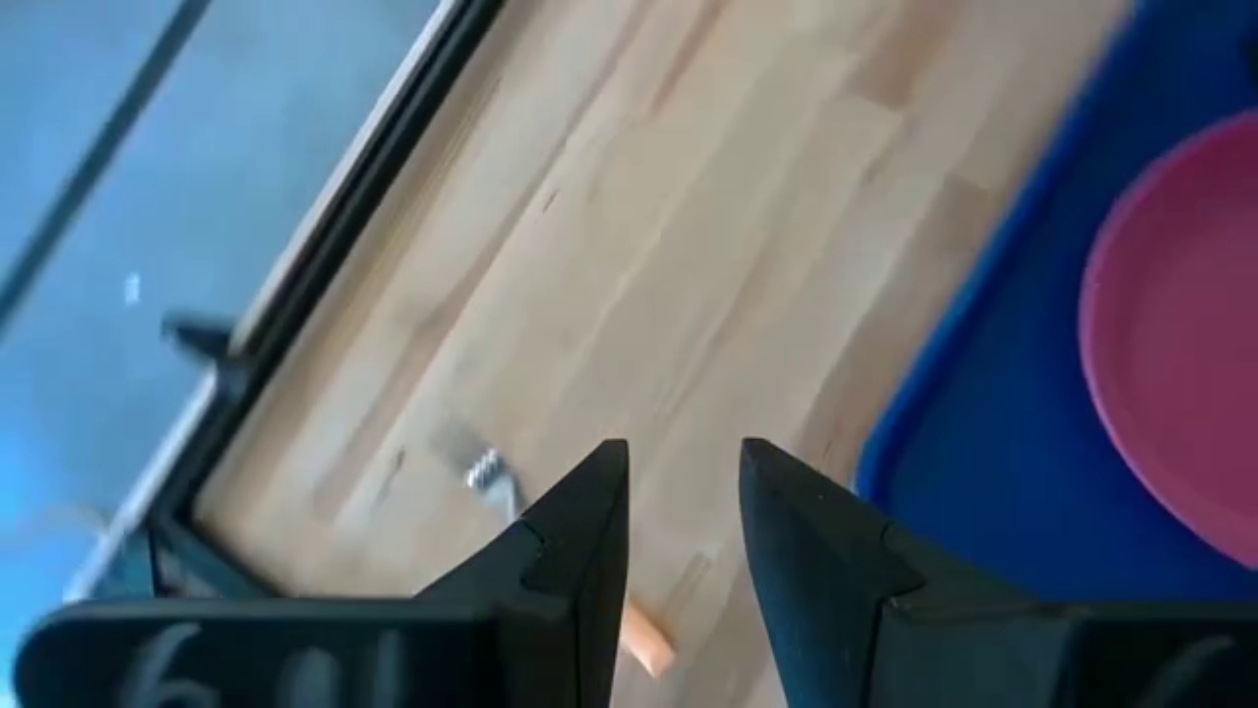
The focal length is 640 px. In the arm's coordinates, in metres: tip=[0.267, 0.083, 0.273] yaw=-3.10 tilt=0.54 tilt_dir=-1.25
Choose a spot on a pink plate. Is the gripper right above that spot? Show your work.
Pink plate: pixel (1168, 305)
Where the gripper would land: (730, 469)
Gap right in the picture ~ 0.250 m
Gap up in the picture ~ 0.089 m
Picture right, in the arm's axes = (cos(yaw), sin(yaw)) = (cos(-3.10), sin(-3.10)) = (-0.999, -0.042)
Picture up, in the arm's axes = (-sin(yaw), cos(yaw)) = (0.042, -0.999)
Move = gap right * picture right + gap up * picture up = 0.250 * (-0.999, -0.042) + 0.089 * (0.042, -0.999) = (-0.246, -0.099) m
New position = tip + move = (0.267, 0.083) + (-0.246, -0.099) = (0.021, -0.016) m
Length of the move = sqrt((-0.246)**2 + (-0.099)**2) = 0.265 m
Lined up (within 0.02 m)? 0.265 >= 0.02, so no
